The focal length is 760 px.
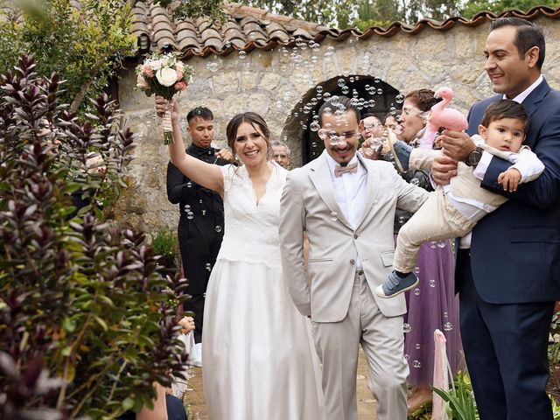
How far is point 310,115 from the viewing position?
11.0 m

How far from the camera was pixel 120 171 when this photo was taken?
235 centimetres

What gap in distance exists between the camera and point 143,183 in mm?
11219

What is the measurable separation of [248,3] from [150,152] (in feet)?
63.3

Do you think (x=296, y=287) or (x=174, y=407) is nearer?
(x=174, y=407)

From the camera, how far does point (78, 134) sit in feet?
7.36

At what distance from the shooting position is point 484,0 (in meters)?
26.3

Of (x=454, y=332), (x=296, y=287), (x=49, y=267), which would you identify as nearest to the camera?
(x=49, y=267)

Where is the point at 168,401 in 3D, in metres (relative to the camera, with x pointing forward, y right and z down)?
(3.32, -0.49, 0.84)

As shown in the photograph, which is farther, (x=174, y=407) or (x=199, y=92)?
(x=199, y=92)

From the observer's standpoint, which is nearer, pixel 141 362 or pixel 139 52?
pixel 141 362

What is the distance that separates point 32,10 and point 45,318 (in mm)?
774

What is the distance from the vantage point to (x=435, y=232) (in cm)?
345

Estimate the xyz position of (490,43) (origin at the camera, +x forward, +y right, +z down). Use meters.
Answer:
(3.34, 0.93, -0.73)

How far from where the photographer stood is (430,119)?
3529 millimetres

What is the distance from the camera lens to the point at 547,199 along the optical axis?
3.17 metres

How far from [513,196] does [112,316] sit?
2.01m

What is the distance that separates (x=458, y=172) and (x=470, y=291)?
574 mm

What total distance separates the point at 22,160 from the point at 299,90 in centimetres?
840

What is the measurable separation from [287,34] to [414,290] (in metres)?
8.38

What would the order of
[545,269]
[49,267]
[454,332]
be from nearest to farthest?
[49,267] → [545,269] → [454,332]

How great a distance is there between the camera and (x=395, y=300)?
12.9ft

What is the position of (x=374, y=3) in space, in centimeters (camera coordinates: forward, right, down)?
(2595, 321, -704)
